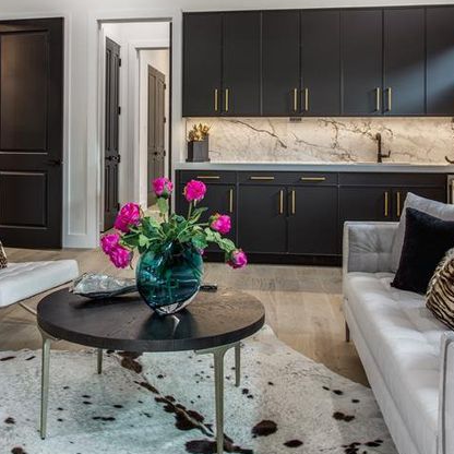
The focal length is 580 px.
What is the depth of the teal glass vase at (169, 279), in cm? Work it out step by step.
Endpoints: (170, 243), (170, 314)
Real size ≈ 27.1 cm
Size in the image = 314 - 243 = 71 px
Depth = focal length × real size / size in the image = 580 × 27.1 / 71 = 221.4 cm
